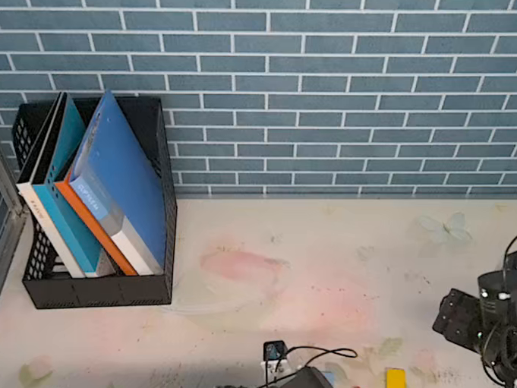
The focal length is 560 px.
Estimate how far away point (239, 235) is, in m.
1.177
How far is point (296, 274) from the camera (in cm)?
111.0
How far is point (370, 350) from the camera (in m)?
1.000
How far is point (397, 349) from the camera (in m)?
1.003
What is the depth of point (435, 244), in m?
1.172
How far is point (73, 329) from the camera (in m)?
1.040
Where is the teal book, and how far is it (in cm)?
(70, 229), 89.3 cm
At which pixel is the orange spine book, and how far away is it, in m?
(108, 247), 0.944 m
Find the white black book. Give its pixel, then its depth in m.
(61, 250), 0.933 m
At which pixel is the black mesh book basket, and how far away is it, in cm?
(52, 281), 110.4 cm
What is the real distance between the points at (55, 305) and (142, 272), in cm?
18.8
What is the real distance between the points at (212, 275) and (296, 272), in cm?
16.8
